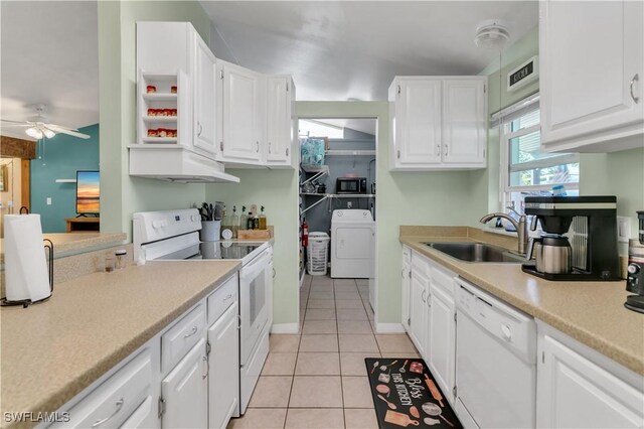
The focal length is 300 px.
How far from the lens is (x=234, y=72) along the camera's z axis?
2320mm

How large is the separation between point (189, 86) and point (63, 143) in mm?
4761

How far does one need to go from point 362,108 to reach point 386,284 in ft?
5.61

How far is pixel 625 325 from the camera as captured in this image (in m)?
0.82

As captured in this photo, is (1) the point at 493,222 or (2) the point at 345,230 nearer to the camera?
(1) the point at 493,222

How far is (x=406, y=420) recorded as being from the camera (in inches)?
67.5

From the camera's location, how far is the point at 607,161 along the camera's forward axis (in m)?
1.39

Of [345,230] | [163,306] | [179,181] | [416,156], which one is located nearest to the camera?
[163,306]

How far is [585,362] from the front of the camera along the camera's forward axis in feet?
2.67

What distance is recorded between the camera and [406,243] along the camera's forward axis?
2.68m

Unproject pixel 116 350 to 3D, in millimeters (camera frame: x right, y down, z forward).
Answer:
(-449, 297, 658)

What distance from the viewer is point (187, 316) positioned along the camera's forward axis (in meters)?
1.08

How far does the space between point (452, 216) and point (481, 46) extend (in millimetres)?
1438

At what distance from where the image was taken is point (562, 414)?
2.92 ft

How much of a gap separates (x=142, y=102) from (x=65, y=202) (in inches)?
183

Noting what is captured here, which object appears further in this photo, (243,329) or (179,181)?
(179,181)

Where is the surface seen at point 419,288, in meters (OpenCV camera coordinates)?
(0.76, 0.58, 2.37)

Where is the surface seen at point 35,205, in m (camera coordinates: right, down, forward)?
(-4.70, -0.14, 4.96)

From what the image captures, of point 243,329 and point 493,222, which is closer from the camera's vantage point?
point 243,329

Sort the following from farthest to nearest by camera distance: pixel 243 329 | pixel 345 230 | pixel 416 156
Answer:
pixel 345 230 → pixel 416 156 → pixel 243 329

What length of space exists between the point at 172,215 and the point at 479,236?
2.45 m

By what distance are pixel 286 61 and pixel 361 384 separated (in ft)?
10.4

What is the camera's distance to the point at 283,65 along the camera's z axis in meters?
3.46
